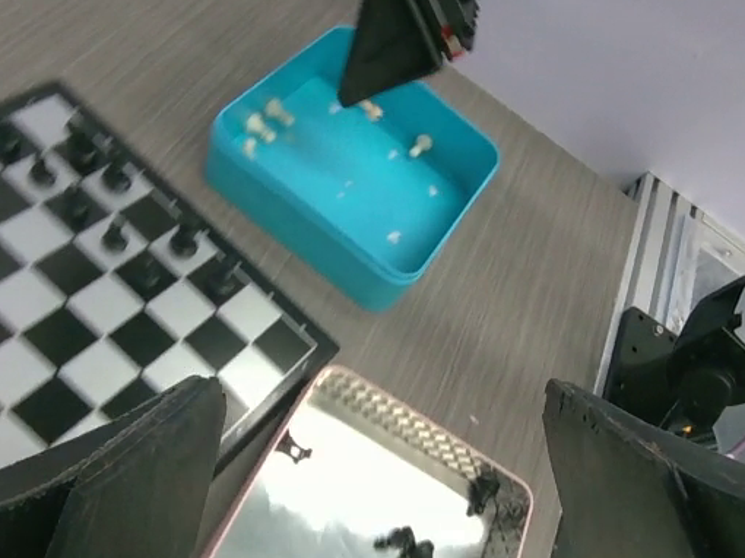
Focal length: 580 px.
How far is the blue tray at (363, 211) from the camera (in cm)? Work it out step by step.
Real span ≈ 19.9 cm
Edge pixels: (256, 86), (446, 237)
Apparent span = √((446 - 256)² + (237 - 86)²) = 243 px
Depth = focal length · real span / apparent span = 580 · 19.9 / 243 = 47.5 cm
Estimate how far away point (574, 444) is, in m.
0.126
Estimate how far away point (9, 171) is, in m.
0.366
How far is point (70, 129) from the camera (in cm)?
37.2
